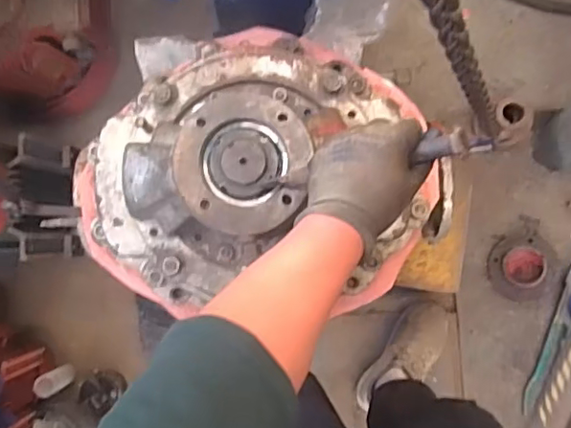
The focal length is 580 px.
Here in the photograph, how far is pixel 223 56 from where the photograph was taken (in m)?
0.781

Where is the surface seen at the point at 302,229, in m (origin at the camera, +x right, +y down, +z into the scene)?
(0.014, 0.013, 0.502)

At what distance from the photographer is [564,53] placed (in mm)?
1376

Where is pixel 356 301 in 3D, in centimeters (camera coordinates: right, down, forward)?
(10.5, 12.9, 85.7)

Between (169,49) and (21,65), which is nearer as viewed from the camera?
(169,49)

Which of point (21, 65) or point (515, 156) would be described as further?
point (515, 156)

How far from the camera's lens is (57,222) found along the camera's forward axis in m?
0.951

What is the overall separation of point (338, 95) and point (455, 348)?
33.01 inches

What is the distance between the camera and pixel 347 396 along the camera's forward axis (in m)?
1.387

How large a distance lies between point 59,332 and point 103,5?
0.797 m

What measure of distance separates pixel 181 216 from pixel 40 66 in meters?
0.731

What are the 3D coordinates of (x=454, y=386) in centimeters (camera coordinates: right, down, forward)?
(39.9, 40.7, 137.3)

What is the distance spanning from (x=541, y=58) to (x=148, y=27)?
3.229 feet

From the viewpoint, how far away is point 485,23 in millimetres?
1433

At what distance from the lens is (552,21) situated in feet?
4.567

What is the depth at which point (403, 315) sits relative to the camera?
1354 millimetres

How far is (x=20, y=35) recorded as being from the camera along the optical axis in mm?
1156

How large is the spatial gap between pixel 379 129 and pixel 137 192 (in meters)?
0.311

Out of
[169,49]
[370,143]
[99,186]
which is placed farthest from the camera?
[169,49]

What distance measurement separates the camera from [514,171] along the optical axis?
4.495ft

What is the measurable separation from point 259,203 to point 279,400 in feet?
0.975

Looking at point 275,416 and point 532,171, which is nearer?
point 275,416

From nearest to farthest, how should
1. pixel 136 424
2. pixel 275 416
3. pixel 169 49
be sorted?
pixel 136 424 < pixel 275 416 < pixel 169 49
